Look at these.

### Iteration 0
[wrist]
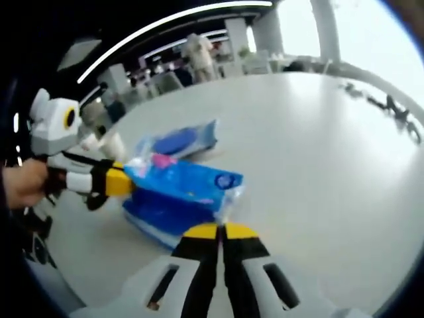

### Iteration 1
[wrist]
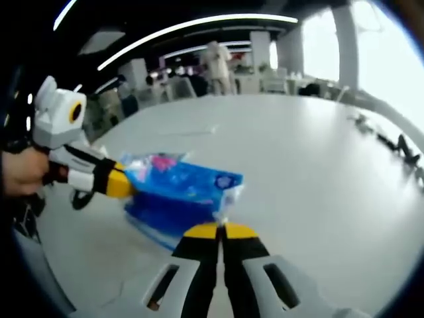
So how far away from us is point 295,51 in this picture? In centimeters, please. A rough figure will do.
285
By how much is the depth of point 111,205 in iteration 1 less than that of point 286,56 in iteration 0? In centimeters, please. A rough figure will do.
242
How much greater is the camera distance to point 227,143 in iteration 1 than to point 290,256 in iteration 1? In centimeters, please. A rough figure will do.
23
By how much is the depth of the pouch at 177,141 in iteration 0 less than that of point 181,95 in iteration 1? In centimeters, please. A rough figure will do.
183
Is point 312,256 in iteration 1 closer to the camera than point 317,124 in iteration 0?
Yes
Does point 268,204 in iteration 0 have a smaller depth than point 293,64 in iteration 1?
Yes
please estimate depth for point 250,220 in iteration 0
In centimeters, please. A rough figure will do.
15
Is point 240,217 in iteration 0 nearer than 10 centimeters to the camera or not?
No
